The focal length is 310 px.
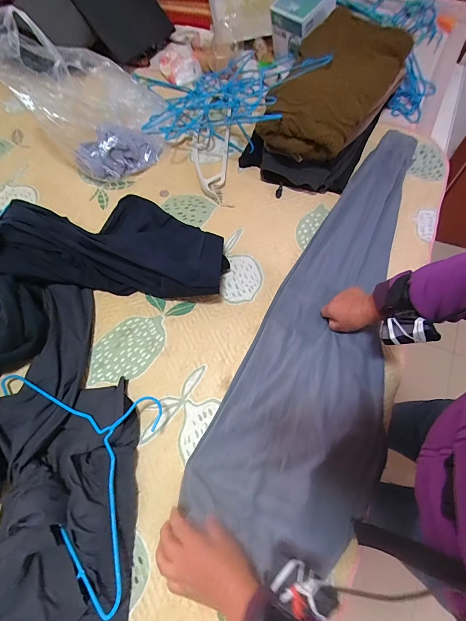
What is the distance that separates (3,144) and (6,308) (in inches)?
25.66

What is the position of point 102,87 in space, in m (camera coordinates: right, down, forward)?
(-0.321, -0.545, 0.839)

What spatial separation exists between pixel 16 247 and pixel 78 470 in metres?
0.449

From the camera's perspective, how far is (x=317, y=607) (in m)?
0.291

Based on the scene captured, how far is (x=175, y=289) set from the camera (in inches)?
24.89

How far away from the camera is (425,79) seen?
3.008 feet

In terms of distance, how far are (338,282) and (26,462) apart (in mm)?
657

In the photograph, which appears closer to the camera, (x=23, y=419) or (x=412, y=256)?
(x=23, y=419)

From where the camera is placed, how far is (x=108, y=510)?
45.0 cm

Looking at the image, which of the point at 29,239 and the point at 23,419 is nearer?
the point at 23,419

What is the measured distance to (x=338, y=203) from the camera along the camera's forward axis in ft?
2.446

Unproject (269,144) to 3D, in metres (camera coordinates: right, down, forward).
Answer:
(0.086, -0.380, 0.762)

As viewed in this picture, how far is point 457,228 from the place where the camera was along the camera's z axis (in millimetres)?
1450

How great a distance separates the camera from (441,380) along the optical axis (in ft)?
3.023

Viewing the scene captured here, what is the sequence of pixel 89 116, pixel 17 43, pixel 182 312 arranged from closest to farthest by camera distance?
pixel 182 312 < pixel 17 43 < pixel 89 116

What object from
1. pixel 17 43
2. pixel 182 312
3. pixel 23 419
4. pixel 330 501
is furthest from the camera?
pixel 17 43

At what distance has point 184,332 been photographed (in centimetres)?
63.8

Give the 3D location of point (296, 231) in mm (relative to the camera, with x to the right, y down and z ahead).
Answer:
(151, -181, 750)

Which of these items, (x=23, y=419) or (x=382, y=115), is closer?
(x=23, y=419)

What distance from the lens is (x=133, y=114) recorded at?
2.900 ft

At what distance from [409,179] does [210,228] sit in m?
0.481

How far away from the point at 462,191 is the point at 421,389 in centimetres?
87.7

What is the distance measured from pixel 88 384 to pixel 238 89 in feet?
2.570
